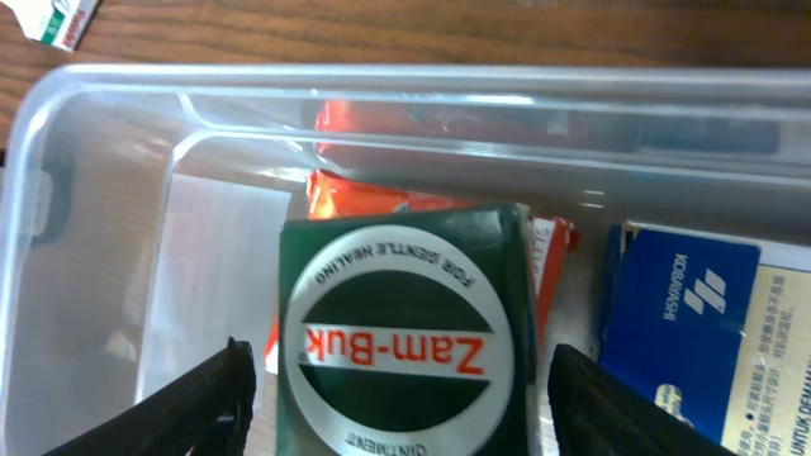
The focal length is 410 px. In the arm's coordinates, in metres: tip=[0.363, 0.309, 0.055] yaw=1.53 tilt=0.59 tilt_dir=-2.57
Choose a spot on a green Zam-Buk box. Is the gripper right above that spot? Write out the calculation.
Green Zam-Buk box: at (407, 354)
Where the gripper would land: (400, 377)
Error right in the picture ≈ 0.003 m
Error up in the picture ≈ 0.006 m
Picture right, in the arm's axes = (cos(yaw), sin(yaw)) = (cos(1.53), sin(1.53)) = (0.041, 0.999)
Picture up, in the arm's axes = (-sin(yaw), cos(yaw)) = (-0.999, 0.041)
Move = error right × picture right + error up × picture up = 0.003 × (0.041, 0.999) + 0.006 × (-0.999, 0.041) = (-0.006, 0.003) m
New position = tip + move = (0.363, 0.309) + (-0.006, 0.003) = (0.357, 0.312) m
Length of the move = √((-0.006)² + 0.003²) = 0.007 m
Lined up (within 0.02 m)? 0.007 < 0.02, so yes
